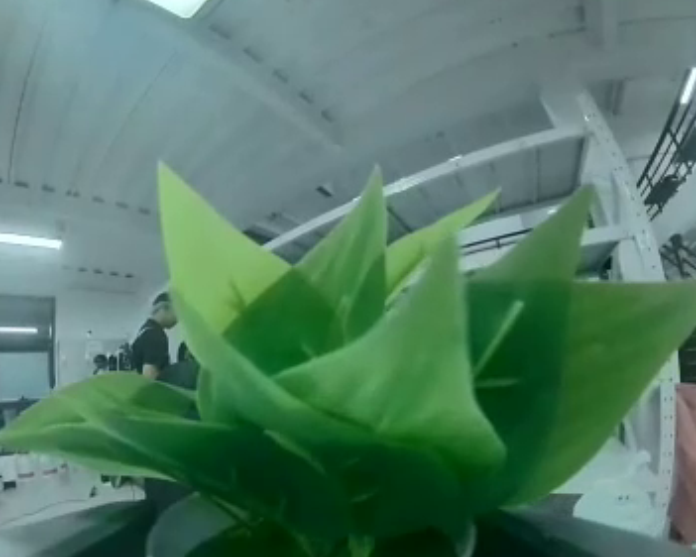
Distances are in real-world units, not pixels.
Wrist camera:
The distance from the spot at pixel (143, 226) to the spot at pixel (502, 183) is 3.04 m.
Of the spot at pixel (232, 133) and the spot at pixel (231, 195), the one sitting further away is the spot at pixel (231, 195).
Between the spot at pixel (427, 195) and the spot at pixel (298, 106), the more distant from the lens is the spot at pixel (298, 106).
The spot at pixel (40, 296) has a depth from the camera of 2.97 m.
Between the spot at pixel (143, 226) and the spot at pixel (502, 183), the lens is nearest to the spot at pixel (502, 183).
